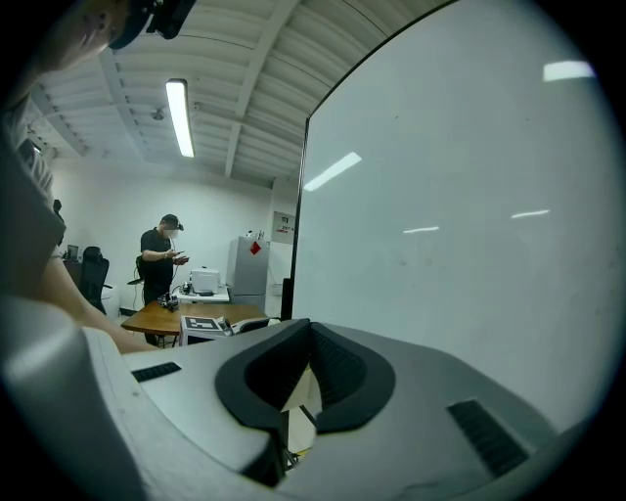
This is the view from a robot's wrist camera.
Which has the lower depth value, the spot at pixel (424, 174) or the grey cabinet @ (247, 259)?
The spot at pixel (424, 174).
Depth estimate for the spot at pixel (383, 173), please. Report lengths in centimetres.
18 cm.
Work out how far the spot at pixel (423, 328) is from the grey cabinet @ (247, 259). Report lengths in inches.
82 in.
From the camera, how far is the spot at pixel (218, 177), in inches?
88 in.
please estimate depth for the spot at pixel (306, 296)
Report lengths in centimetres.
32 cm.
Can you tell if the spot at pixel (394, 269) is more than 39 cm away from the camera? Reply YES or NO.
NO.
